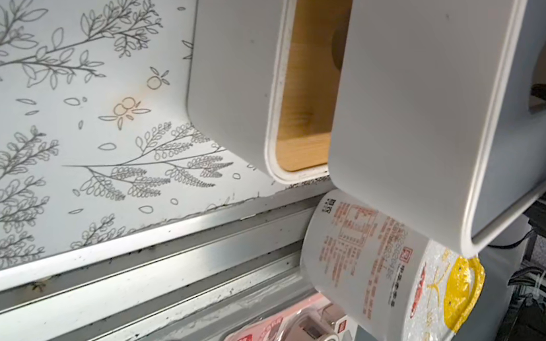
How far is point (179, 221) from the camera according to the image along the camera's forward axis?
0.827 feet

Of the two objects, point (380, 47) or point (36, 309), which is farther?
point (36, 309)

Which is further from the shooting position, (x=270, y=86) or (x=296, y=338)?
(x=296, y=338)

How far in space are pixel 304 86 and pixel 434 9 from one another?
74mm

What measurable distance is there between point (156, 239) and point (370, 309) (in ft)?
0.400

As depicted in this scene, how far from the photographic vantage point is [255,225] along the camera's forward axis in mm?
291

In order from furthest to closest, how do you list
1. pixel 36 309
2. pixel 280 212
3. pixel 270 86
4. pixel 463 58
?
pixel 280 212, pixel 36 309, pixel 270 86, pixel 463 58

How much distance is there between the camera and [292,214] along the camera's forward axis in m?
0.310

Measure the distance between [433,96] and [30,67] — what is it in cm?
14.2

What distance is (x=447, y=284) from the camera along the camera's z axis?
0.281 metres

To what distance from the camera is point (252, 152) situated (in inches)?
7.63

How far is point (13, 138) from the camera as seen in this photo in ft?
0.626

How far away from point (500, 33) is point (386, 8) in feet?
0.129

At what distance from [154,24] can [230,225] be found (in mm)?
118

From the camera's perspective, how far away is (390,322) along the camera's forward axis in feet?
0.834

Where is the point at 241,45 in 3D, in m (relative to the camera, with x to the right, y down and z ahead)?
(-0.011, -0.047, 0.185)

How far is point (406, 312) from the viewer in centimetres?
24.2

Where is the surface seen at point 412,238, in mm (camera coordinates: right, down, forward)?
(81, 37, 253)

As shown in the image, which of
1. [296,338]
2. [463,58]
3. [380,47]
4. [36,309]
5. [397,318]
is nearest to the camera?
[463,58]

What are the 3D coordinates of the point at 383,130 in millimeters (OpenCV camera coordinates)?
(37, -12, 144)

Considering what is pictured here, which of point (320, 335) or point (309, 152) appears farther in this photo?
point (320, 335)

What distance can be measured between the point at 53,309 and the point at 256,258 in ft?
0.357

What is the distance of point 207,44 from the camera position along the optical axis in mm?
203
